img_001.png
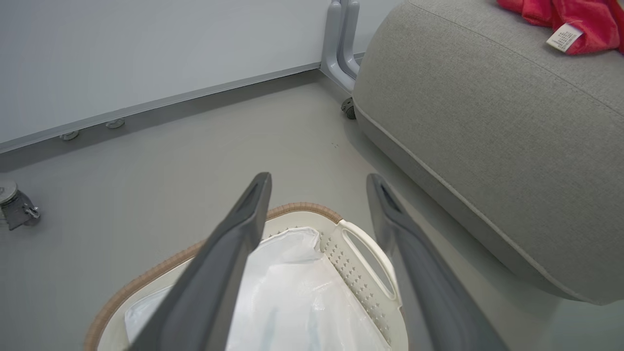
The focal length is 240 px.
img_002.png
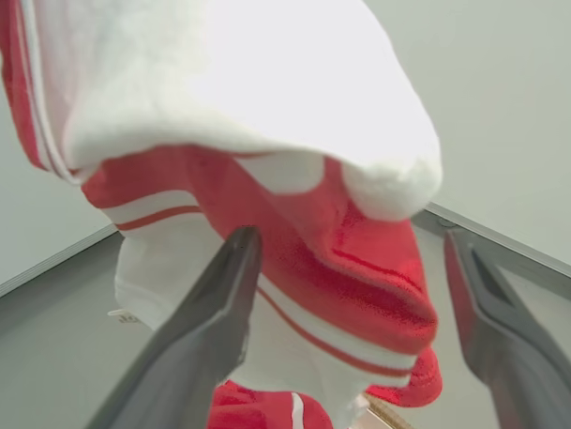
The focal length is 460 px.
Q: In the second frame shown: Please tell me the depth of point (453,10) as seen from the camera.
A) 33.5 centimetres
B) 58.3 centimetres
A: B
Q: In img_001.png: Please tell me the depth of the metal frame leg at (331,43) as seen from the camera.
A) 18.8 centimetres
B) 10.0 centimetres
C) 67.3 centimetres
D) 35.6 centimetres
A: C
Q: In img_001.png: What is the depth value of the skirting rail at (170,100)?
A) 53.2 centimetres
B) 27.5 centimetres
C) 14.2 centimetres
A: A
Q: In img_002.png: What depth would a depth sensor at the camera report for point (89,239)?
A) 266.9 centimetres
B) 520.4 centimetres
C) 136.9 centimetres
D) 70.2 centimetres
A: D
